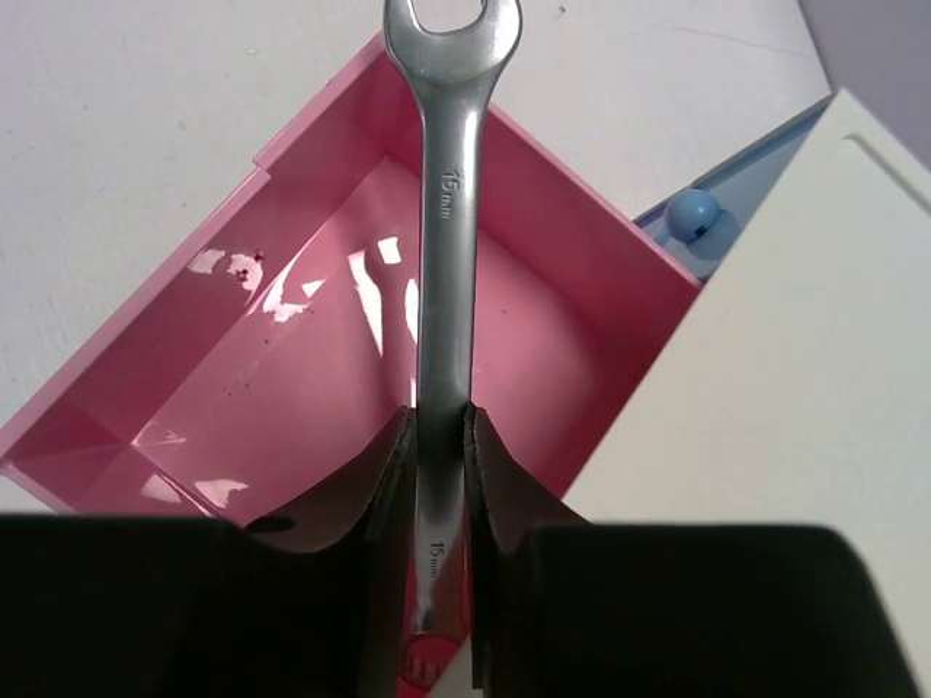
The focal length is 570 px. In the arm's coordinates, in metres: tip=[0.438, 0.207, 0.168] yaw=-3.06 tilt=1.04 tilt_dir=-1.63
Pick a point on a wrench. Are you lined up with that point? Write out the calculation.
Wrench: pixel (444, 218)
Going straight down, the gripper lands at: (441, 421)
Offset right in the image ≈ -0.005 m
Offset up in the image ≈ 0.046 m
Image right, in the arm's axes = (cos(yaw), sin(yaw)) = (cos(-3.06), sin(-3.06)) = (-0.997, -0.082)
Image up, in the arm's axes = (-sin(yaw), cos(yaw)) = (0.082, -0.997)
Move = offset right · image right + offset up · image up = -0.005 · (-0.997, -0.082) + 0.046 · (0.082, -0.997) = (0.009, -0.045) m
New position = tip + move = (0.438, 0.207) + (0.009, -0.045) = (0.447, 0.162) m
Length of the move = √(0.009² + (-0.045)²) = 0.046 m
Lined up (within 0.02 m)? 0.046 ≥ 0.02, so no
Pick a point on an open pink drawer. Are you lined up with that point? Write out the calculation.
Open pink drawer: pixel (293, 365)
Going straight down, the gripper lands at: (441, 421)
Offset right in the image ≈ -0.041 m
Offset up in the image ≈ 0.020 m
Image right, in the arm's axes = (cos(yaw), sin(yaw)) = (cos(-3.06), sin(-3.06)) = (-0.997, -0.082)
Image up, in the arm's axes = (-sin(yaw), cos(yaw)) = (0.082, -0.997)
Move = offset right · image right + offset up · image up = -0.041 · (-0.997, -0.082) + 0.020 · (0.082, -0.997) = (0.043, -0.017) m
New position = tip + move = (0.438, 0.207) + (0.043, -0.017) = (0.481, 0.190) m
Length of the move = √(0.043² + (-0.017)²) = 0.046 m
Lined up (within 0.02 m)? 0.046 ≥ 0.02, so no
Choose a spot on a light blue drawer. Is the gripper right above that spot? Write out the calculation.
Light blue drawer: pixel (768, 178)
Going straight down, the gripper lands at: (441, 421)
Offset right in the image ≈ 0.102 m
Offset up in the image ≈ 0.077 m
Image right, in the arm's axes = (cos(yaw), sin(yaw)) = (cos(-3.06), sin(-3.06)) = (-0.997, -0.082)
Image up, in the arm's axes = (-sin(yaw), cos(yaw)) = (0.082, -0.997)
Move = offset right · image right + offset up · image up = 0.102 · (-0.997, -0.082) + 0.077 · (0.082, -0.997) = (-0.095, -0.085) m
New position = tip + move = (0.438, 0.207) + (-0.095, -0.085) = (0.343, 0.122) m
Length of the move = √((-0.095)² + (-0.085)²) = 0.127 m
Lined up (within 0.02 m)? 0.127 ≥ 0.02, so no
